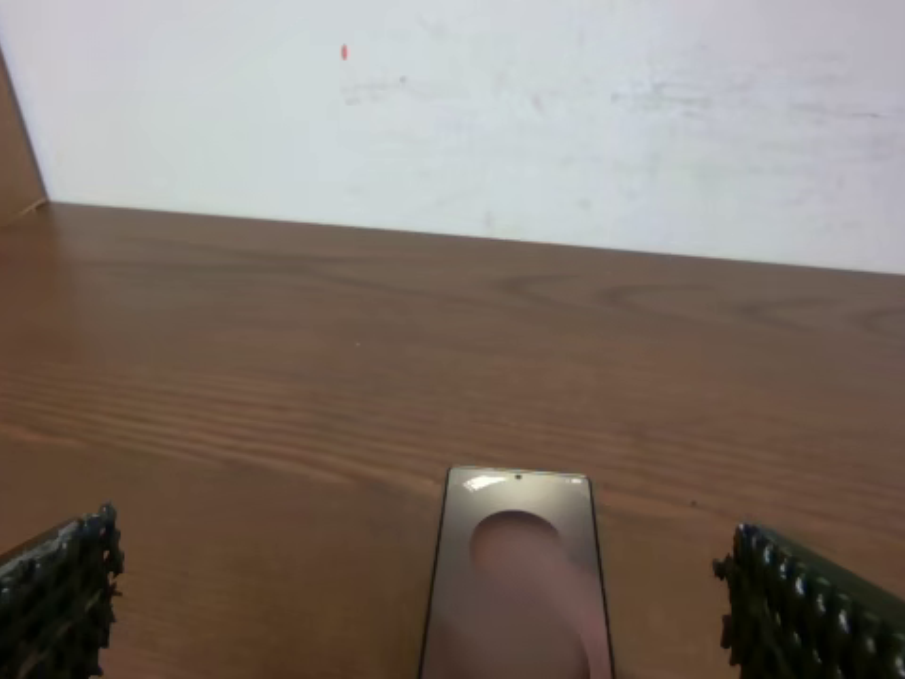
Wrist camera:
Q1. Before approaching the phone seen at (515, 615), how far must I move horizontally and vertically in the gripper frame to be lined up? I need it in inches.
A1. It's 1.4 inches right and 6.1 inches down.

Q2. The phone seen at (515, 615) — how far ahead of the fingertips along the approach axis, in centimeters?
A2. Something like 11.9 centimeters.

